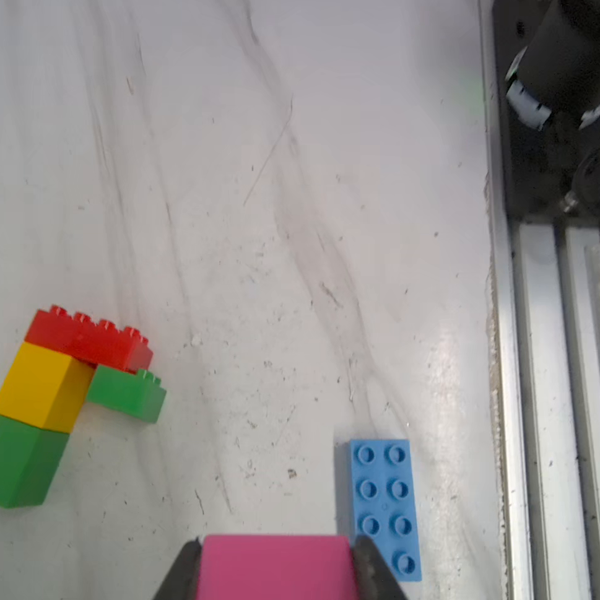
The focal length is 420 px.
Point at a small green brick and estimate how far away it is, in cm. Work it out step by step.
Pixel: (126, 394)
Edge pixels: (93, 377), (164, 402)
Apparent size = sqrt((164 - 93)^2 + (402 - 377)^2) = 75 px
Real size ≈ 4.1 cm
Depth = focal length * real size / apparent size = 420 * 4.1 / 75 = 23.0 cm
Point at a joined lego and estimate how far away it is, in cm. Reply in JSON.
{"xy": [58, 389], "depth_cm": 22.4}
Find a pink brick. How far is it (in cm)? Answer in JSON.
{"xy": [278, 589], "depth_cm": 7.4}
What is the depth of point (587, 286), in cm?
26.4
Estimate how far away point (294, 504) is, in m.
0.232
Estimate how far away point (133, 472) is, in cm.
24.1
